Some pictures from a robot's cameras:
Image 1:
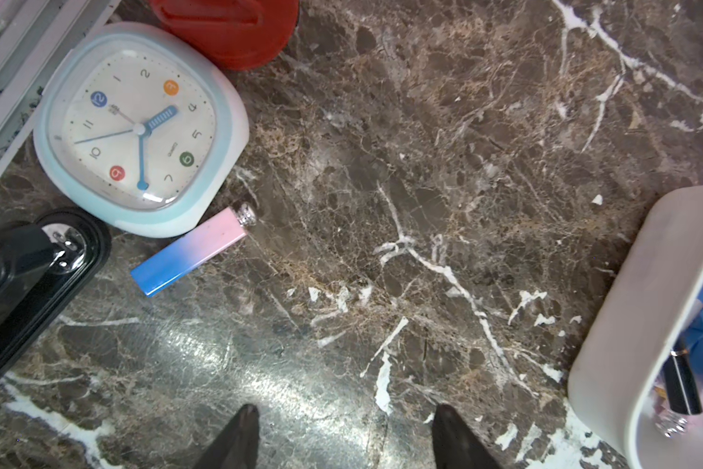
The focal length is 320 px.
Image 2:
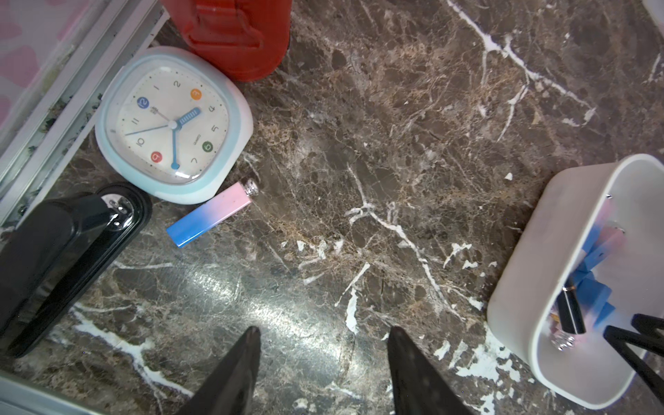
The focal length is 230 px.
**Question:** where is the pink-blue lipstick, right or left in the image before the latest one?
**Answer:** Left

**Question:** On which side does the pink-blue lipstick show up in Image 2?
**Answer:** Left

